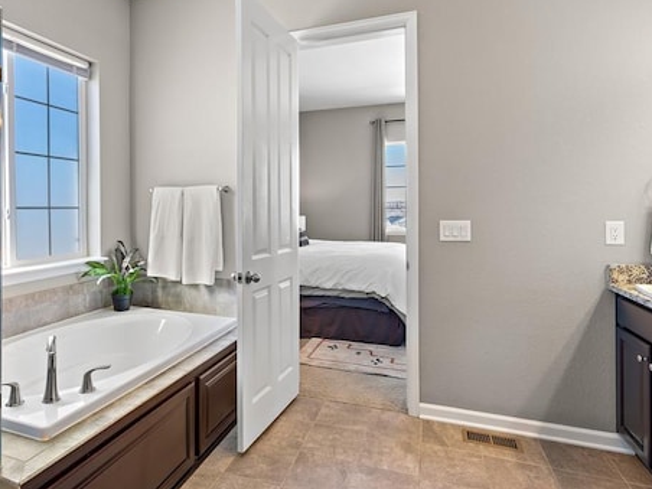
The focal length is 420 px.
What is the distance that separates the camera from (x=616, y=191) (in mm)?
2276

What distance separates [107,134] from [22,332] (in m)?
1.39

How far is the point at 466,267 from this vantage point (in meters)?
2.46

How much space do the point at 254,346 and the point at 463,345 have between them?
1.18 meters

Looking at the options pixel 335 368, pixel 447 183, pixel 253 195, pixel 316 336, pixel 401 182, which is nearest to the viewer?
pixel 253 195

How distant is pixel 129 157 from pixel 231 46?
1.11 m

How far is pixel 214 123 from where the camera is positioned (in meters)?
2.77

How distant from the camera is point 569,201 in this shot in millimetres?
2323

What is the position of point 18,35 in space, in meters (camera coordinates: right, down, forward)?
(-1.71, -1.16, 2.06)

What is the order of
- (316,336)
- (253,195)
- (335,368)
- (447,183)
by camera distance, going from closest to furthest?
1. (253,195)
2. (447,183)
3. (335,368)
4. (316,336)

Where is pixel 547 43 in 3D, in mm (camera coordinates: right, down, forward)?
(1136, -1051, 2279)

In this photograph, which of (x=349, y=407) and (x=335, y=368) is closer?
(x=349, y=407)

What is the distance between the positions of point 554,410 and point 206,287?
2122mm

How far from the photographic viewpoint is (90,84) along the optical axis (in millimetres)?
2618

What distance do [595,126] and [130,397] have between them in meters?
2.53

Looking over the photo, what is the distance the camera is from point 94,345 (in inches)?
94.8

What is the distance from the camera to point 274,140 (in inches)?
91.5

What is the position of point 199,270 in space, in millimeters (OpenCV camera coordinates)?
(-869, 174, 2772)

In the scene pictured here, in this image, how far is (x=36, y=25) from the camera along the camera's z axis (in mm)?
2130

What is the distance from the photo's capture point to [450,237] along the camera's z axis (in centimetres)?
247

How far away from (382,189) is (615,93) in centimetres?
439

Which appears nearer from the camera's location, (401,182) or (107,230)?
(107,230)

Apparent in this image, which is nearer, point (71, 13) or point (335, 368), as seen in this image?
point (71, 13)
